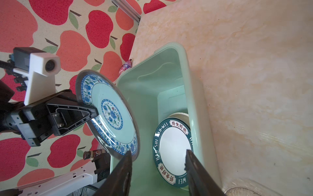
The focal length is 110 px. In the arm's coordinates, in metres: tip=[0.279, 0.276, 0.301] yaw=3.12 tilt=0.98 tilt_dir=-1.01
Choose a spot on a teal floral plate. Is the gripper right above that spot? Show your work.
Teal floral plate: pixel (108, 112)
Going straight down, the gripper lands at: (198, 146)
Gap right in the picture ≈ -0.118 m
Gap up in the picture ≈ 0.048 m
Picture right, in the arm's axes = (cos(yaw), sin(yaw)) = (cos(3.12), sin(3.12)) = (-1.000, 0.022)
Picture up, in the arm's axes = (-sin(yaw), cos(yaw)) = (-0.022, -1.000)
Move = gap right × picture right + gap up × picture up = -0.118 × (-1.000, 0.022) + 0.048 × (-0.022, -1.000) = (0.117, -0.051) m
Goal = tip + move = (0.279, 0.276) + (0.117, -0.051) = (0.396, 0.225) m
Distance to move = √(0.117² + (-0.051)²) = 0.128 m
Lined up (within 0.02 m)? 0.128 ≥ 0.02, so no
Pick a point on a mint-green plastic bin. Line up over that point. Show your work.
Mint-green plastic bin: pixel (195, 95)
Going straight down, the gripper lands at: (198, 146)
Gap right in the picture ≈ -0.002 m
Gap up in the picture ≈ 0.079 m
Picture right, in the arm's axes = (cos(yaw), sin(yaw)) = (cos(3.12), sin(3.12)) = (-1.000, 0.022)
Picture up, in the arm's axes = (-sin(yaw), cos(yaw)) = (-0.022, -1.000)
Move = gap right × picture right + gap up × picture up = -0.002 × (-1.000, 0.022) + 0.079 × (-0.022, -1.000) = (0.000, -0.079) m
Goal = tip + move = (0.279, 0.276) + (0.000, -0.079) = (0.279, 0.197) m
Distance to move = √(0.000² + (-0.079)²) = 0.079 m
Lined up before moving (within 0.02 m)? 0.079 ≥ 0.02, so no
